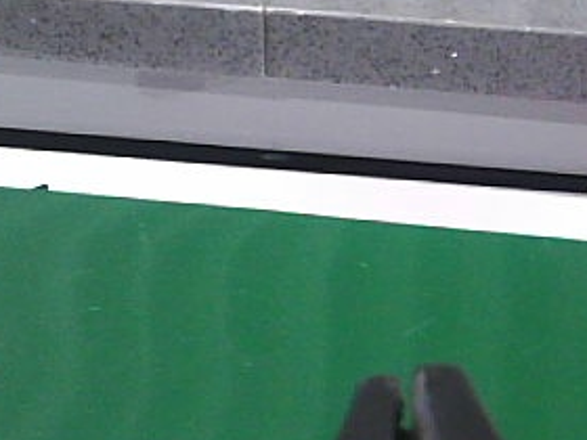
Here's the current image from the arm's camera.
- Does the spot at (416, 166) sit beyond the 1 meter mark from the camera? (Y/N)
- N
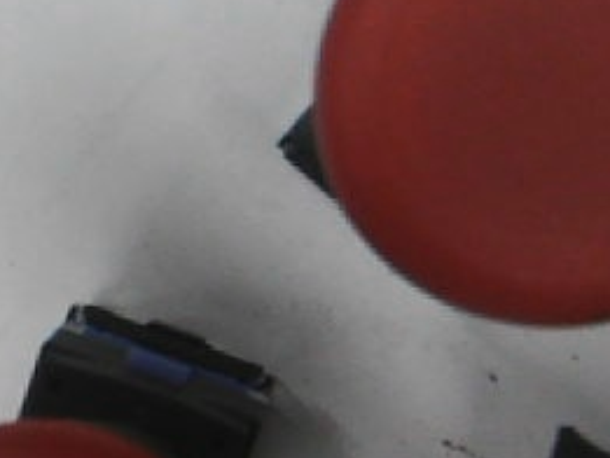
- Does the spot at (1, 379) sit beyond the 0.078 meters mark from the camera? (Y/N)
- Y
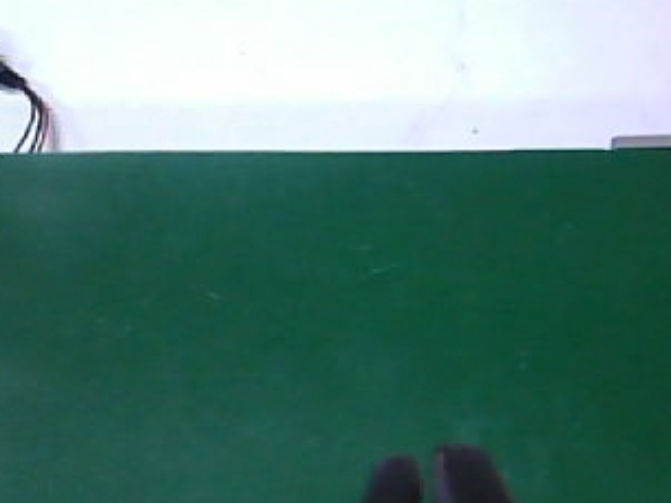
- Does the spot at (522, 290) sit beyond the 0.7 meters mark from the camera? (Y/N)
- N
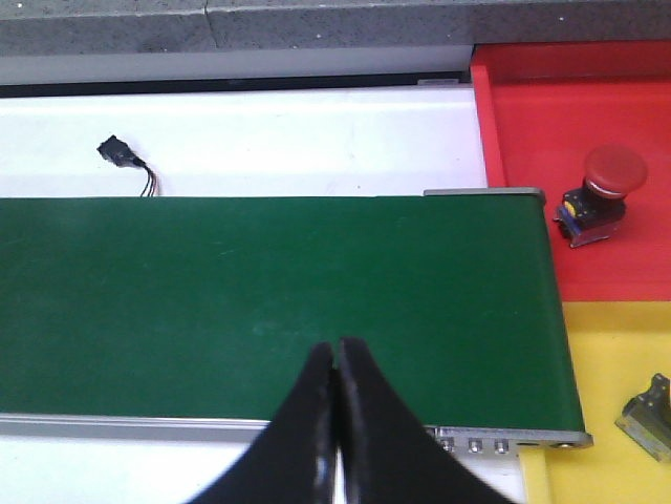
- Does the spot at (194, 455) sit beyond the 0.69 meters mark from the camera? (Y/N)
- N
